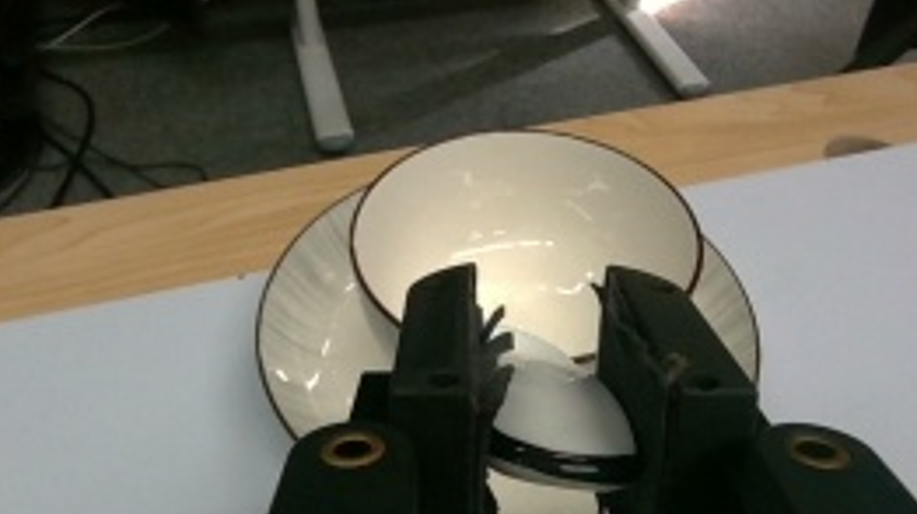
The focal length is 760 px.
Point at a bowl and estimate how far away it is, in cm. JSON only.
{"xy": [533, 204], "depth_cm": 29.4}
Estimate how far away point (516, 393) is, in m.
0.097
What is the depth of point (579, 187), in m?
0.287
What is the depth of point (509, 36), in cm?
175.7
